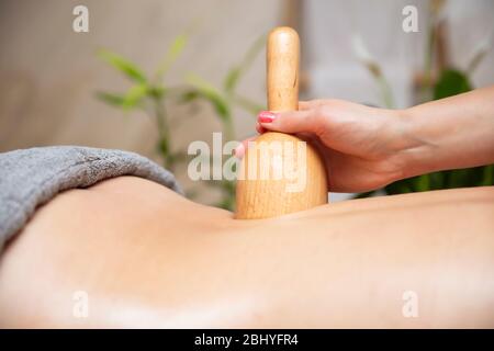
- The green plant leaf @ (123,65) closer than 91 centimeters to the lens? Answer yes or no.
- No
- The wooden massage tool closer than 140 centimeters to the lens? Answer yes or no.
- Yes
- The point at (208,71) closer than 300 centimeters to the lens? Answer yes or no.
- Yes
- The point at (260,237) closer than 30 centimeters to the lens? Answer yes or no.
- No
- The point at (49,269) closer than 32 centimeters to the lens? Answer yes or no.
- No
